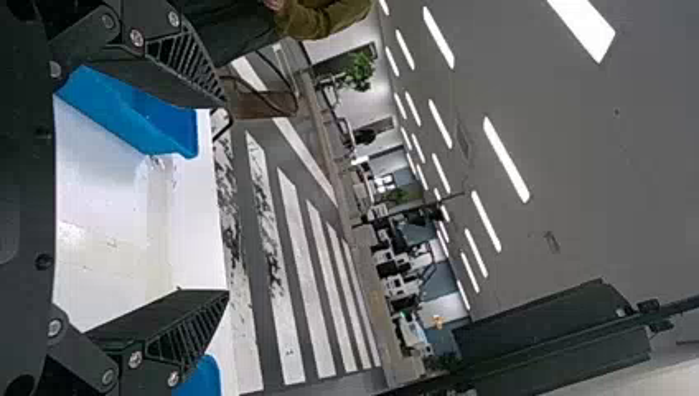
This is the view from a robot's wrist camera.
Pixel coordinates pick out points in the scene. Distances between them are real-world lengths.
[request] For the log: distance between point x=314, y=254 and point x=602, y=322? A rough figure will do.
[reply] 11 feet
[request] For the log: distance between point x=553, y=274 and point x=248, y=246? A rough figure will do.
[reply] 13 feet
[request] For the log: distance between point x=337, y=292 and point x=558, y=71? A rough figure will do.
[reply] 11 feet
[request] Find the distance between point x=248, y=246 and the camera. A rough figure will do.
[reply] 9 feet
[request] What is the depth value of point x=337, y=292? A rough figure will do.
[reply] 15 feet
